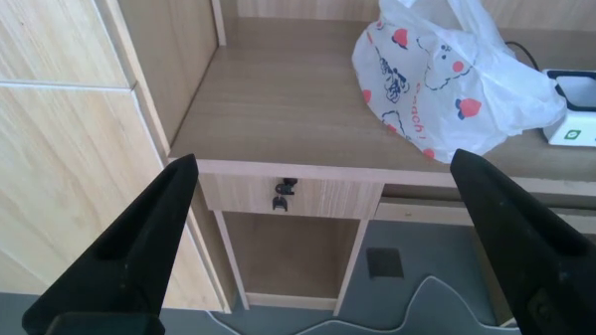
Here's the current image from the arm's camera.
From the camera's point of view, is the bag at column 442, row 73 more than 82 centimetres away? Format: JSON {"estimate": false}
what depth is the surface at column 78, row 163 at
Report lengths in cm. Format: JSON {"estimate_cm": 47.1}
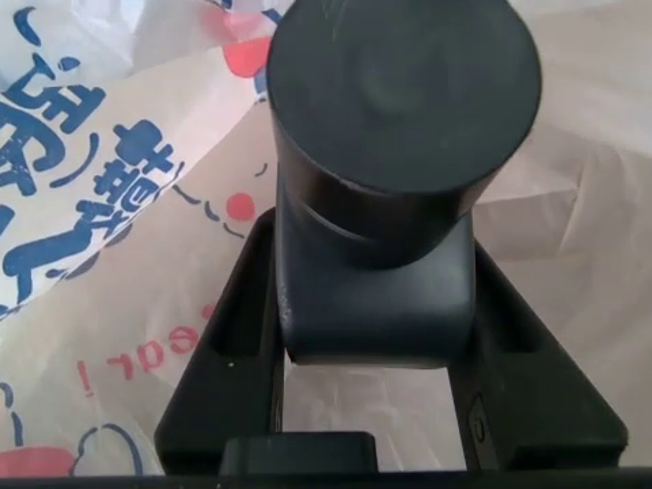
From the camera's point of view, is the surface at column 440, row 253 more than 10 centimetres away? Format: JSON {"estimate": false}
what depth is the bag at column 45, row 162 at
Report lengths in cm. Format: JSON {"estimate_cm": 11.3}
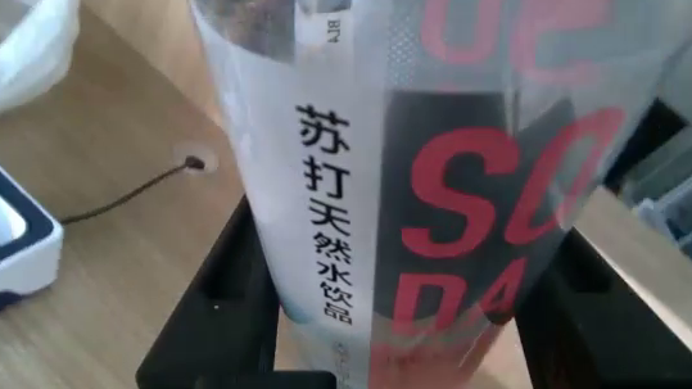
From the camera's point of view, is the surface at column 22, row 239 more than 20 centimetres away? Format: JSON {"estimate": true}
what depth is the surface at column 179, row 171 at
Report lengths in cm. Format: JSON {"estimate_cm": 49.5}
